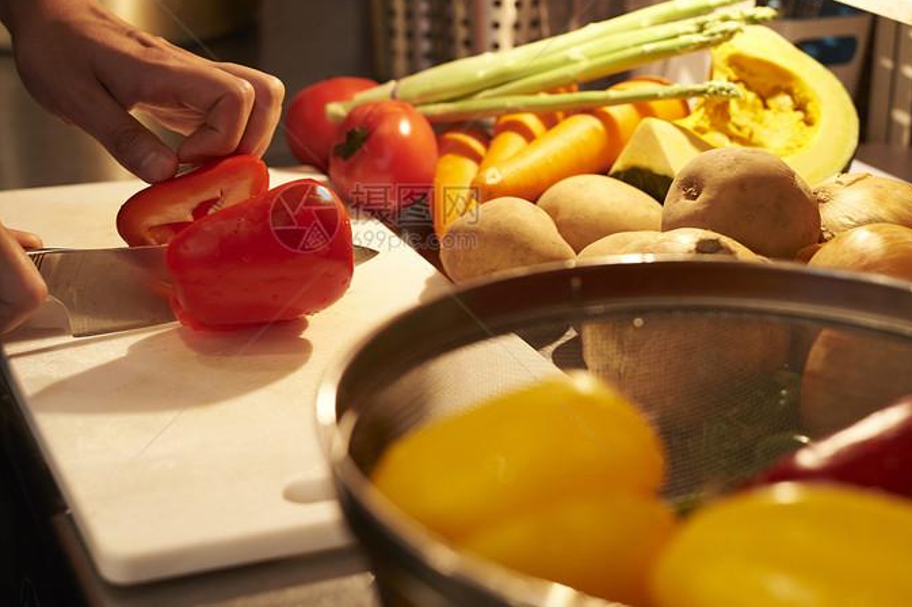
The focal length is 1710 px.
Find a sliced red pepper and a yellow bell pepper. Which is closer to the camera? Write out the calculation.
Sliced red pepper: pixel (263, 259), depth ≈ 89.9 cm
Yellow bell pepper: pixel (521, 457), depth ≈ 57.9 cm
Depths: 57.9 < 89.9
Closer to the camera: yellow bell pepper
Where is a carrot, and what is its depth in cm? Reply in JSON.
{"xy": [568, 148], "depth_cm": 110.4}
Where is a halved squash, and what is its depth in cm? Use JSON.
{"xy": [779, 105], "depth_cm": 113.0}
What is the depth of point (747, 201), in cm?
91.2
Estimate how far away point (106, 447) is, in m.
0.798
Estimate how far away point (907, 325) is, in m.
0.642
